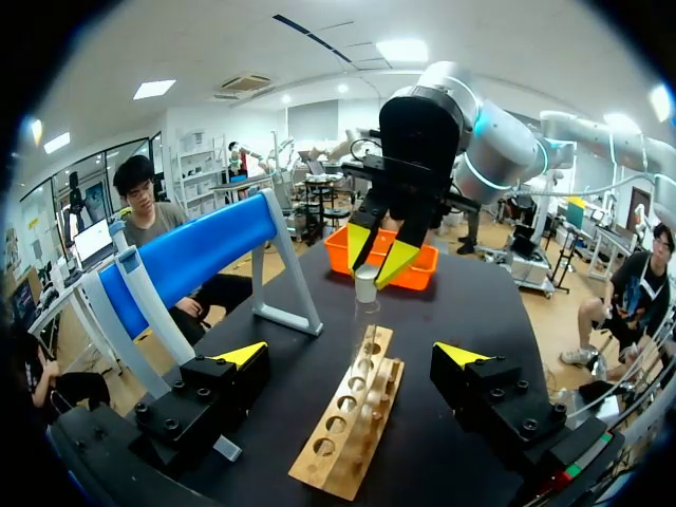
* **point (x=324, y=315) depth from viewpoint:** 18.5 in
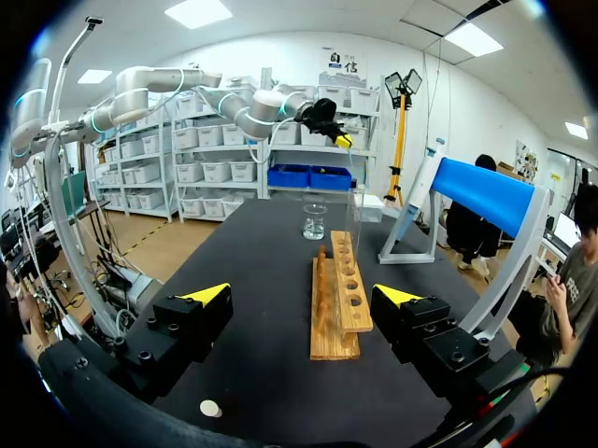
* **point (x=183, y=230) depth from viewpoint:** 82.9 in
